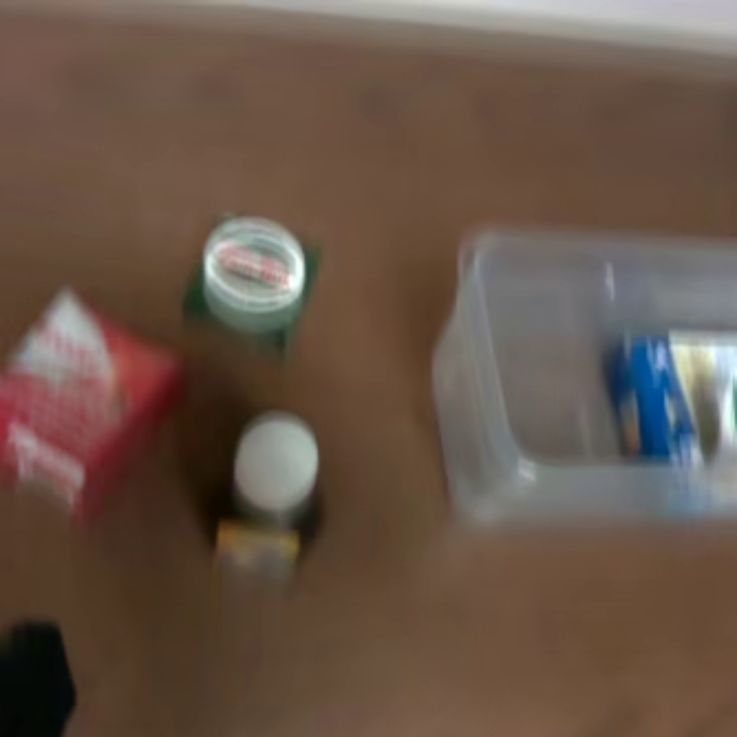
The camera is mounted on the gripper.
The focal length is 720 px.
In the left-right direction, how far is the red box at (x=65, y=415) from the fingers in inches?
Answer:
6 in to the left
Would you say the white cap at (x=276, y=460) is less than 17 in from the gripper's fingertips? Write 1 for yes and 0 for no.
Answer:
1
would 5.2 in of forward travel leave the gripper short of the red box
Write 1 for yes and 0 for no.
Answer:
1
